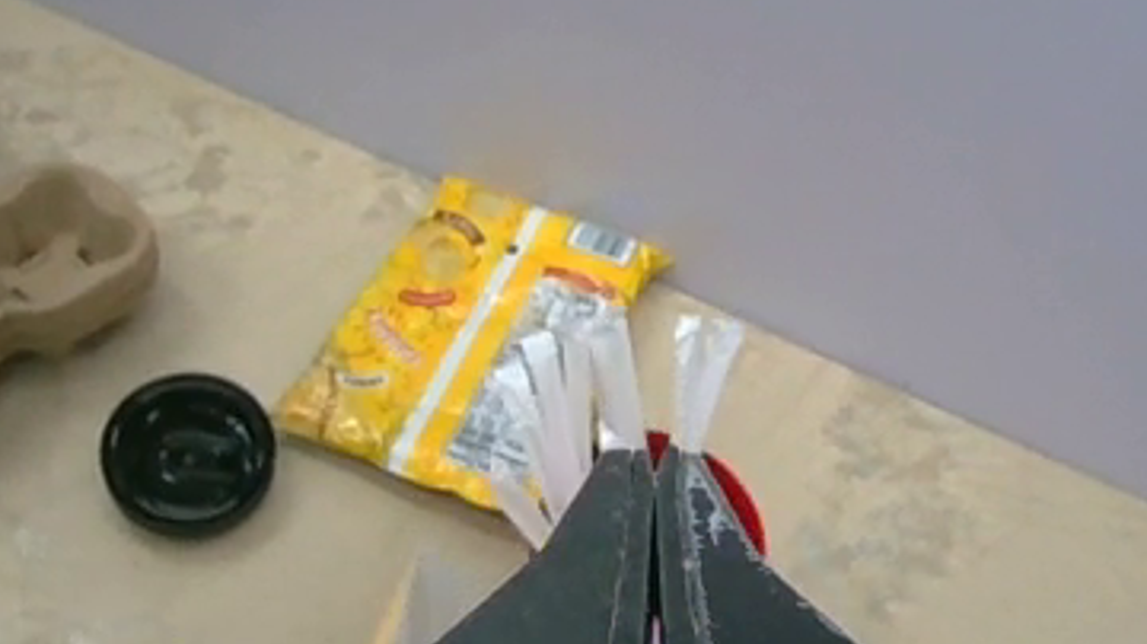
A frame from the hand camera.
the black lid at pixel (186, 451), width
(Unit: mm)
Approximately 88 mm.
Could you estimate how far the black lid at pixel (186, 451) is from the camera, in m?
Approximately 0.69 m.
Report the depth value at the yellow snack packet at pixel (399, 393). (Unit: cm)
Approximately 73 cm.
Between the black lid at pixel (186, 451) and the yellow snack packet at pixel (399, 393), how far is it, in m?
Approximately 0.12 m.
